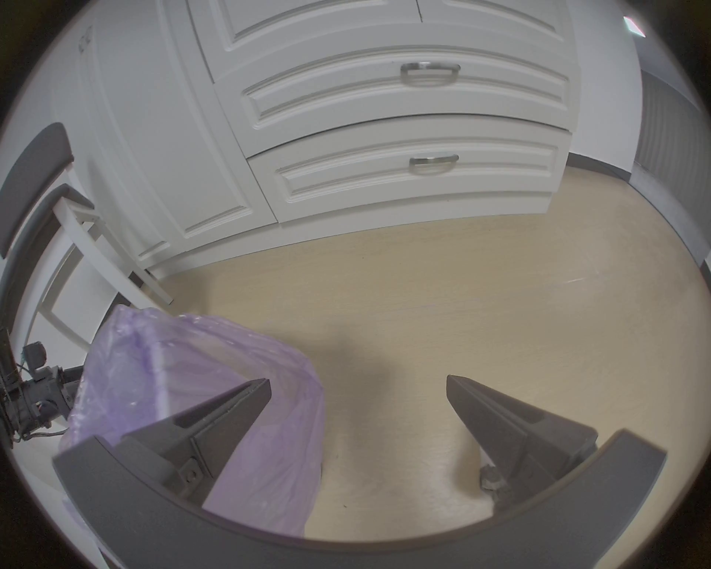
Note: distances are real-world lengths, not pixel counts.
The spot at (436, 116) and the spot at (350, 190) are ten inches apart.
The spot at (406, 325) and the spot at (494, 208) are sixteen inches apart.
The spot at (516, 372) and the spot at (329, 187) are twenty inches apart.
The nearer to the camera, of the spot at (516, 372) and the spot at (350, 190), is the spot at (516, 372).
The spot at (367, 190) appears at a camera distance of sixteen inches.
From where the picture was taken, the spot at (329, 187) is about sixteen inches away.
